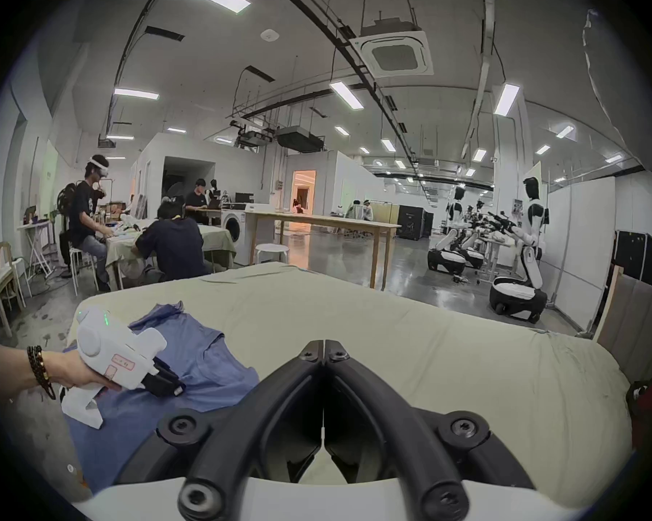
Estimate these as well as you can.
Distance from camera: which is greater, point (x=206, y=117) or point (x=377, y=227)? point (x=206, y=117)
Camera-wise, point (x=299, y=78) or point (x=473, y=268), which is closer? point (x=473, y=268)
How much farther off is point (x=236, y=97) than point (x=399, y=266) (meters)? Round it. Number only. 1.9
How far does the camera sit from point (x=351, y=305) (meters)? Round it. Number only. 0.8
